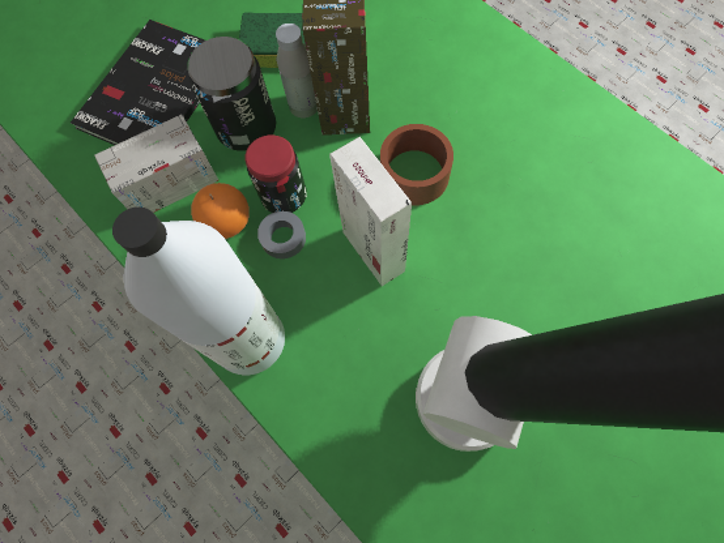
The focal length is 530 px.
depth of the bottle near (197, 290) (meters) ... 0.402
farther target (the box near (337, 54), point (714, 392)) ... box near (337, 54)
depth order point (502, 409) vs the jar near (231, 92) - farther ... jar near (231, 92)
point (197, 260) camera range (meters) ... 0.396
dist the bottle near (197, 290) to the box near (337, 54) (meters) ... 0.343
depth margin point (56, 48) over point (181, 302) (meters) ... 0.420
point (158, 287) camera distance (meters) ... 0.389
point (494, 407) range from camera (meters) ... 0.423
